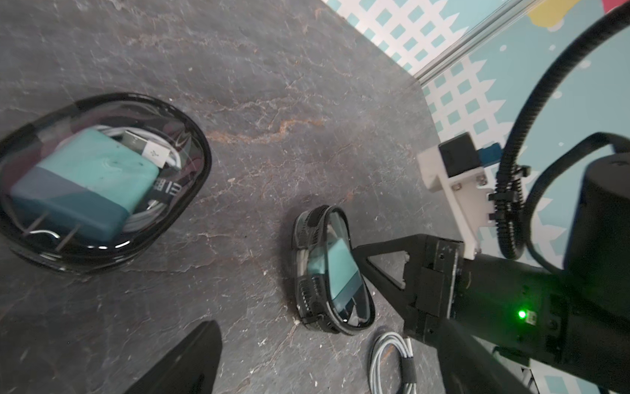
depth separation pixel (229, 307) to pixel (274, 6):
16.8 cm
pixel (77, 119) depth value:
13.8 cm
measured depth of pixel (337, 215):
23.1 cm
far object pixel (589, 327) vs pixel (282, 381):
pixel (282, 381)
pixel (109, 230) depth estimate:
13.1 cm
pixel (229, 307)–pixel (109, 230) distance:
9.2 cm
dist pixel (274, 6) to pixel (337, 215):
30.6 cm
